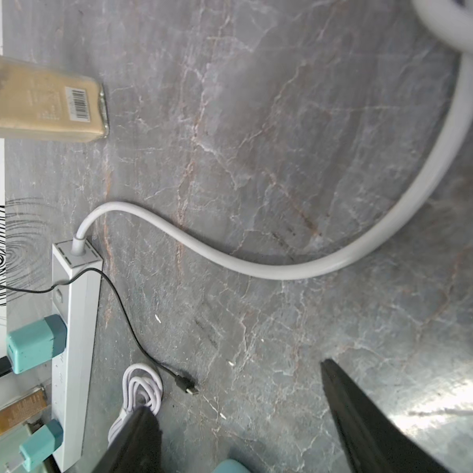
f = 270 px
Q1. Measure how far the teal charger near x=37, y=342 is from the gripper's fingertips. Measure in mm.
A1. 308 mm

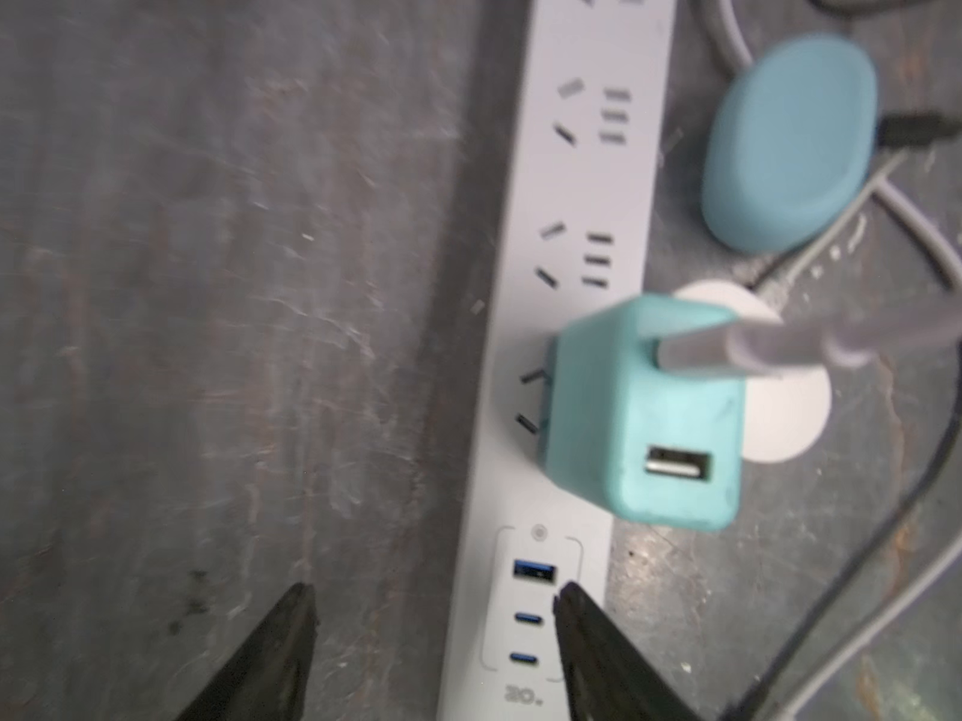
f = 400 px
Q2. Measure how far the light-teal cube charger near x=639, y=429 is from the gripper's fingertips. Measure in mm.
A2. 58 mm

